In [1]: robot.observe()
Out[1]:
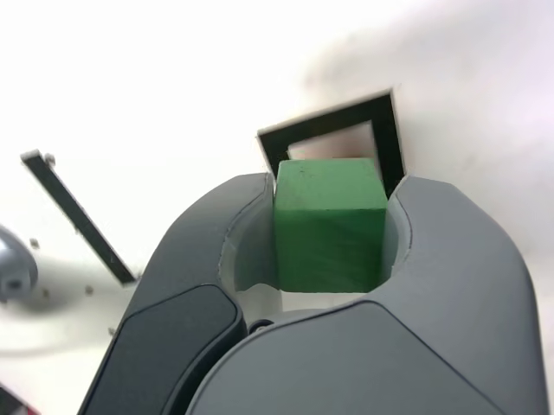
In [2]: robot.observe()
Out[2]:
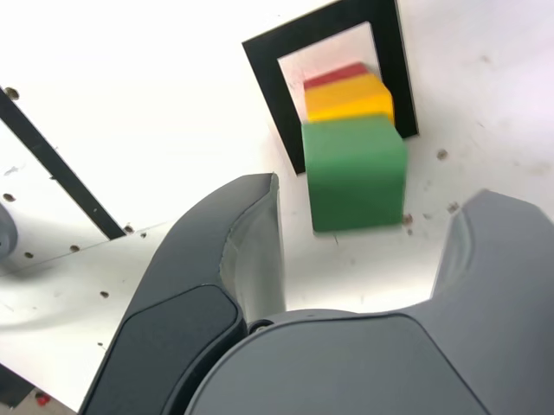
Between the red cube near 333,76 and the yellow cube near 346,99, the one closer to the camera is the yellow cube.
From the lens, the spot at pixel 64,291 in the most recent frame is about 36.5 centimeters away.
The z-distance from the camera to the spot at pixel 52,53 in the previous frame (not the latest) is 22.7 centimeters.
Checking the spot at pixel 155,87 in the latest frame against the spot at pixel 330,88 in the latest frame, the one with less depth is the spot at pixel 330,88 in the latest frame.
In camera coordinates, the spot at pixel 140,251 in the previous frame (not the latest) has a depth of 31.7 centimeters.
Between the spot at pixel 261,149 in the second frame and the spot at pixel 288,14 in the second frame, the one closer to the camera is the spot at pixel 288,14 in the second frame.
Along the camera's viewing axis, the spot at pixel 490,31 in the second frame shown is 21.0 centimeters out.
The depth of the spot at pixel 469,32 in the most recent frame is 21.1 centimeters.
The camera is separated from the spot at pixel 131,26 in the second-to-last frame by 21.5 centimeters.
